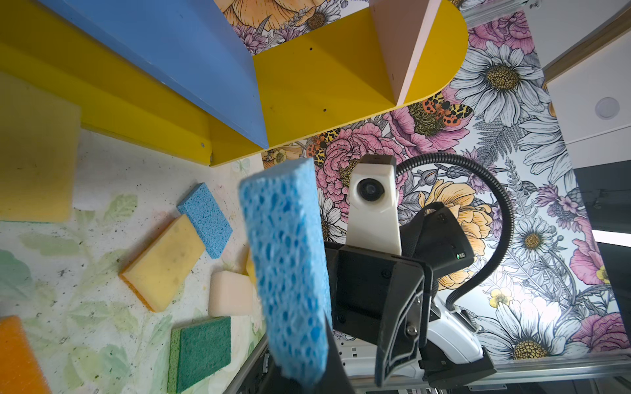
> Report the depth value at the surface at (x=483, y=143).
Roughly 72.0 centimetres
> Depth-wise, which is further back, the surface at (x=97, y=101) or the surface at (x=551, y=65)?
The surface at (x=551, y=65)
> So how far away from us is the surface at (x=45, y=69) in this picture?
Roughly 23.2 centimetres
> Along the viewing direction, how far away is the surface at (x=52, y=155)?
Roughly 21.0 centimetres
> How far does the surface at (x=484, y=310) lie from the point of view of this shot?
Roughly 70.0 centimetres
